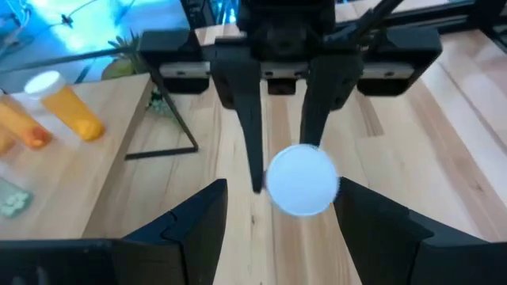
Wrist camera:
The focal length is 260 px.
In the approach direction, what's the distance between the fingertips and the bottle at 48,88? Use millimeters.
97 mm.
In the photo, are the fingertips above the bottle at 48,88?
No.
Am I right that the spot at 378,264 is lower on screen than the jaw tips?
Yes.
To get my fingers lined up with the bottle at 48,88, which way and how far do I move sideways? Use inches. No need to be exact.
Left by 7 in.
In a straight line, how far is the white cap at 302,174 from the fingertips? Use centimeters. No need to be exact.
2 cm.
